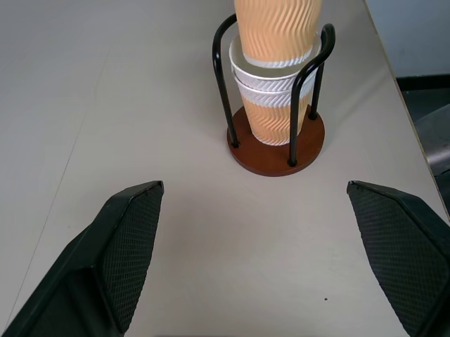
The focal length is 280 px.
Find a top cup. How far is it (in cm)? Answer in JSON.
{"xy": [277, 28], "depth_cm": 17.5}
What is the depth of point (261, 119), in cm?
24.7
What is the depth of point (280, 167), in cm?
27.9
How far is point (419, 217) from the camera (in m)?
0.069
